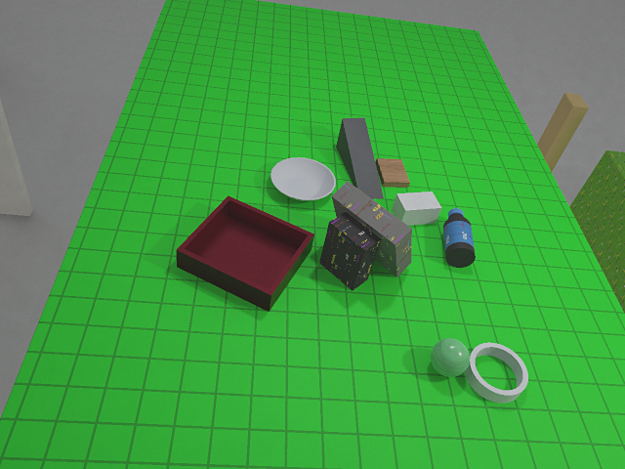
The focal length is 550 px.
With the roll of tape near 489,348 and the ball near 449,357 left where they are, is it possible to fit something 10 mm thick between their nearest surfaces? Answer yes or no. no
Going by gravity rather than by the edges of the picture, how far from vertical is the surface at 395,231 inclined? 66°
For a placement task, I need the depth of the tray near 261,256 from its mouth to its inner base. 34 mm
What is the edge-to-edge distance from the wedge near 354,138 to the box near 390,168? 9 mm
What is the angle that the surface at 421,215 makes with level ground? 90°
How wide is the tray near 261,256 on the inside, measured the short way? 143 mm
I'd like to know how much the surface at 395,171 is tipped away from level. 0°
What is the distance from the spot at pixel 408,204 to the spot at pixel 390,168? 146 mm
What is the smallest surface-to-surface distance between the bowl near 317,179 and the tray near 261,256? 80 mm
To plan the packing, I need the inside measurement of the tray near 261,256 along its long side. 160 mm
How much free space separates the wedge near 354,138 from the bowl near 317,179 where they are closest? 47 mm
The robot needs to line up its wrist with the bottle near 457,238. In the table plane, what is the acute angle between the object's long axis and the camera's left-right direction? 84°
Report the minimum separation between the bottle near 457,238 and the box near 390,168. 114 mm
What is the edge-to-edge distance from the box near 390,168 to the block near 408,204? 60 mm
